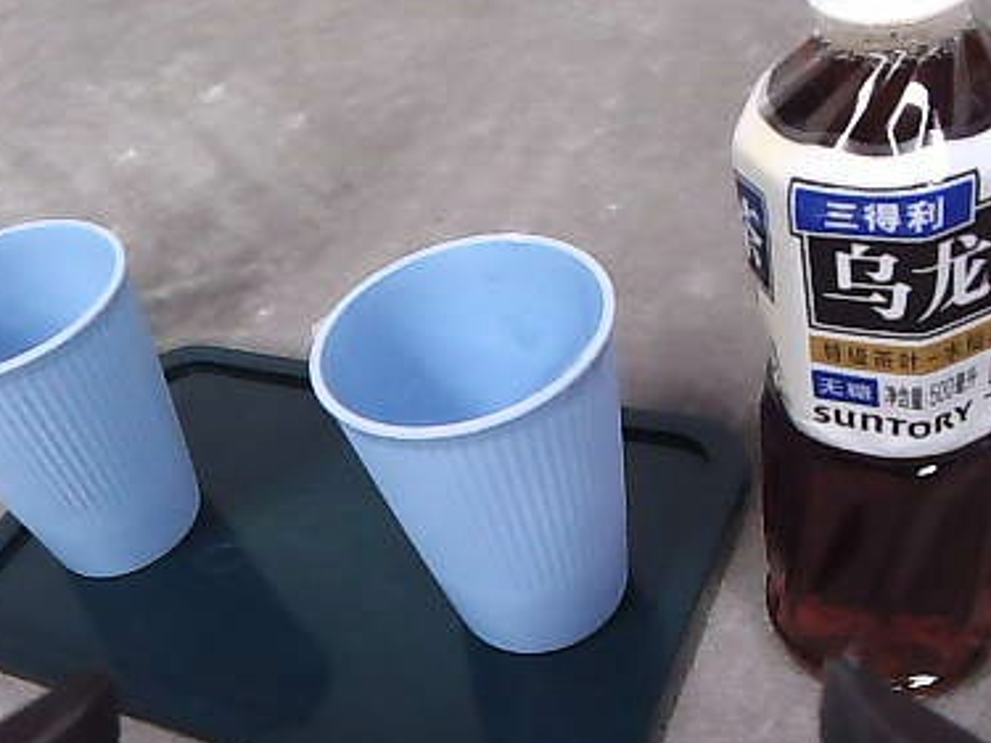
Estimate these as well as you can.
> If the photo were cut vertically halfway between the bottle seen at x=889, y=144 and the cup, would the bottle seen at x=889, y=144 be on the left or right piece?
right
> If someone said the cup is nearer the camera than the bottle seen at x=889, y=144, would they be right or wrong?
wrong
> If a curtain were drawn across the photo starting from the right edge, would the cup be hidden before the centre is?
no
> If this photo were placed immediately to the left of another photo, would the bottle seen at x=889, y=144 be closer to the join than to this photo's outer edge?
yes
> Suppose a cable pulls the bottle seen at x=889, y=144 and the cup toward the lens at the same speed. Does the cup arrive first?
no
